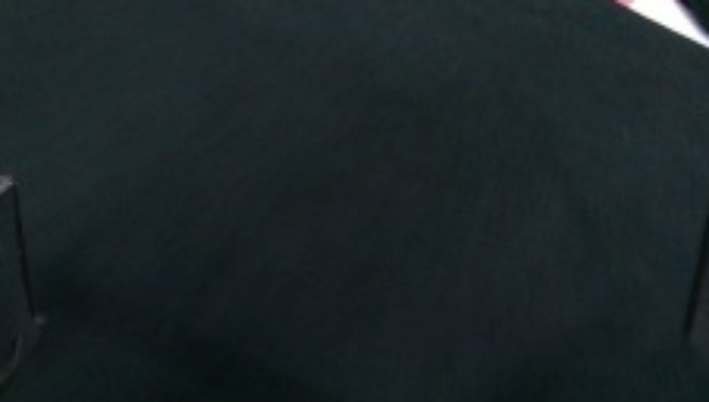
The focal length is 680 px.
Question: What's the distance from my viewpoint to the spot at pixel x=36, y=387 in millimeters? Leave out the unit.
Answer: 116

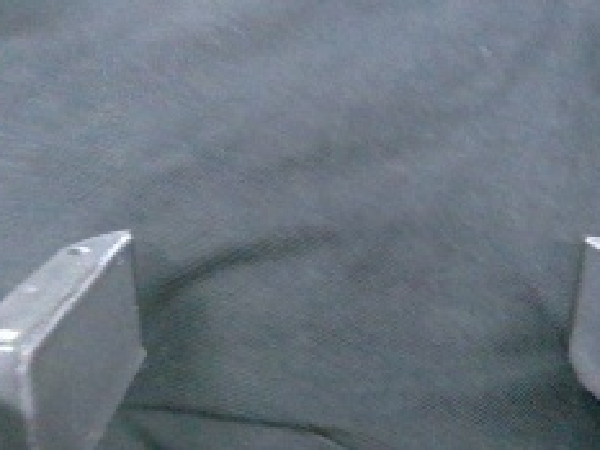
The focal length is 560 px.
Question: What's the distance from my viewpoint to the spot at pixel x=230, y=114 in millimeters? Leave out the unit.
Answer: 111

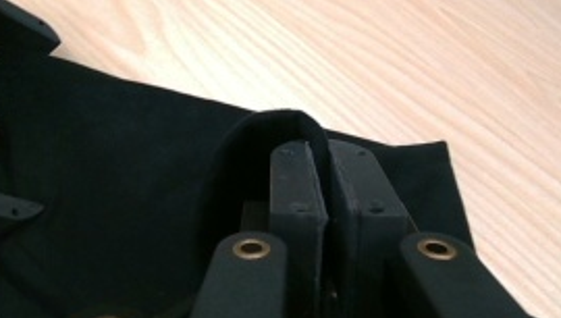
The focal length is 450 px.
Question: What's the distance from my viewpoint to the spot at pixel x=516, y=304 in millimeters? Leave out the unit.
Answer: 60

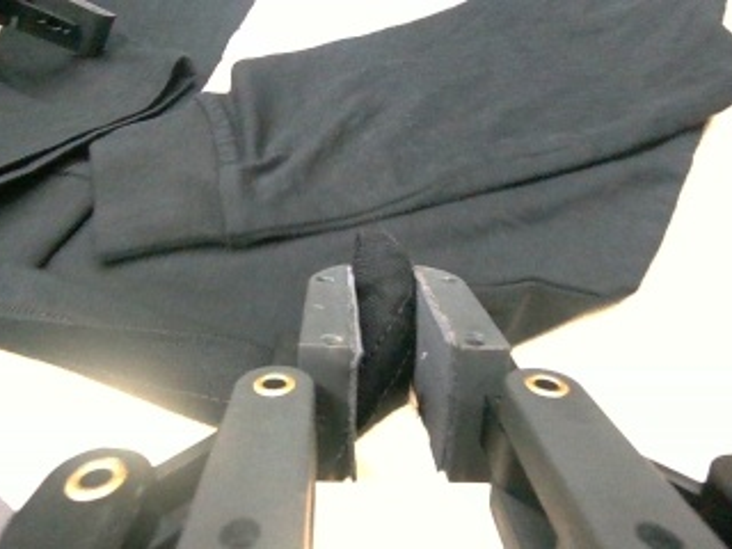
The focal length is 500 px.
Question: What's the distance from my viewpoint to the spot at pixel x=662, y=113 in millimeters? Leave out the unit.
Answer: 199

